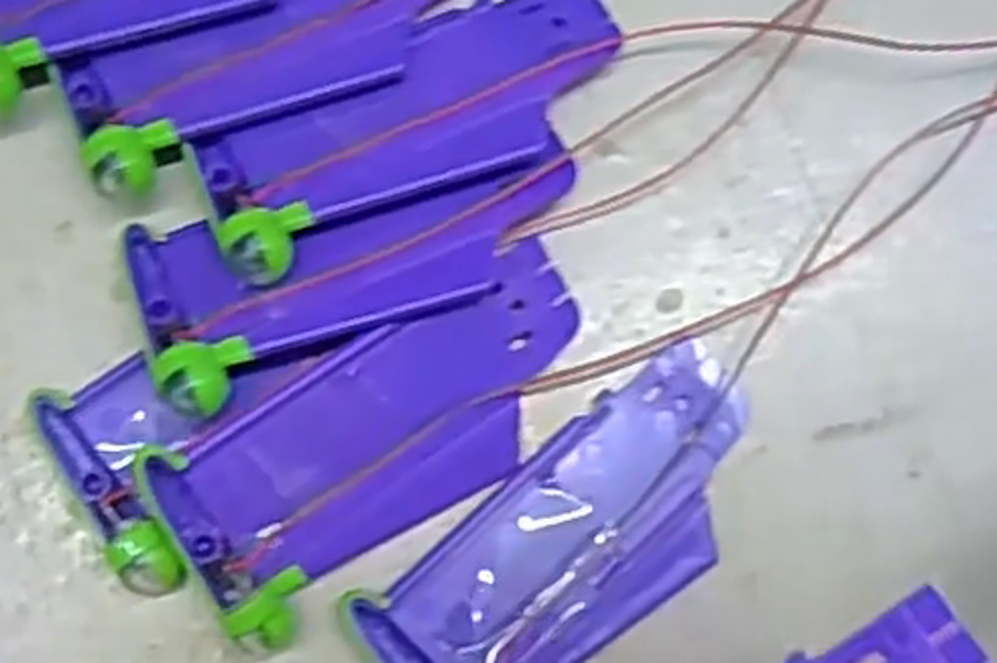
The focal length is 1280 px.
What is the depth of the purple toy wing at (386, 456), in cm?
24.5
